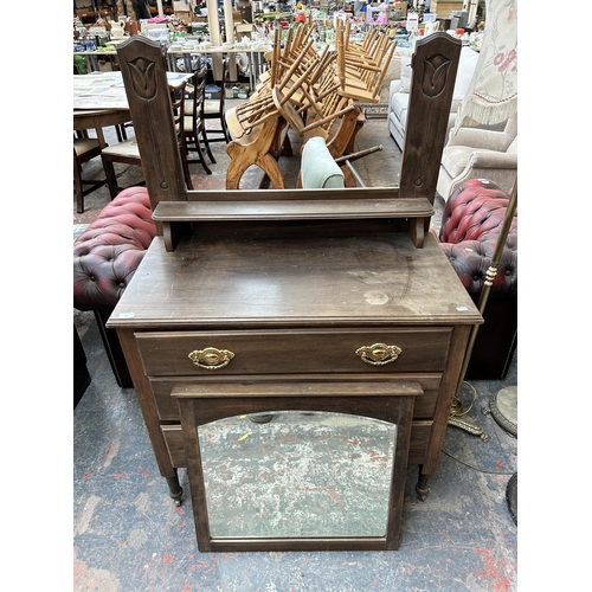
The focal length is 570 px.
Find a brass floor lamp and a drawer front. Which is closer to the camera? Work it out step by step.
Brass floor lamp: pixel (504, 394), depth: about 202.4 cm
Drawer front: pixel (293, 351), depth: about 132.5 cm
Compare the depths: 132.5 < 202.4
Answer: drawer front
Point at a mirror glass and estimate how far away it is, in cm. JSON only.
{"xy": [297, 475], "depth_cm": 164.6}
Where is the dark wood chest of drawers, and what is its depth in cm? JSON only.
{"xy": [294, 323], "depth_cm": 127.5}
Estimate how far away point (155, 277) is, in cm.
142.3
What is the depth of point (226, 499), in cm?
157.6
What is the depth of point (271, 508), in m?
1.606
